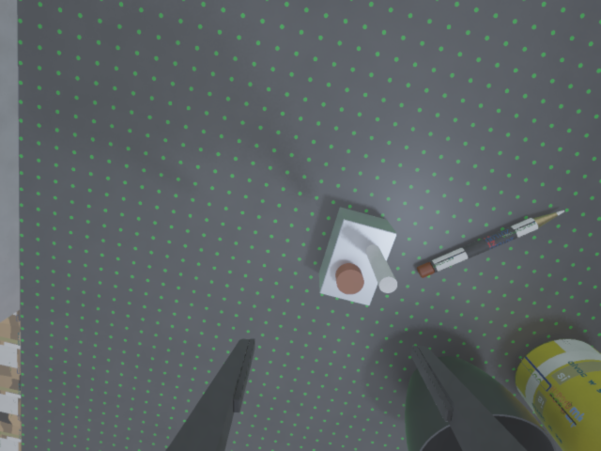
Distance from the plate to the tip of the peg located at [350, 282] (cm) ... 1.1 cm
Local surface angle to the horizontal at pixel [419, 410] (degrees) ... 82°
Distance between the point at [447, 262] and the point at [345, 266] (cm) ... 8.9 cm
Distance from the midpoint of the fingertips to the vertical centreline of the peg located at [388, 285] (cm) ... 3.5 cm
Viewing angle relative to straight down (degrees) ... 18°
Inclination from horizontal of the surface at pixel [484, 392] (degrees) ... 84°
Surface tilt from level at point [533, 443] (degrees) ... 84°
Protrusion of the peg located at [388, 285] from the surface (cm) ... 5.0 cm
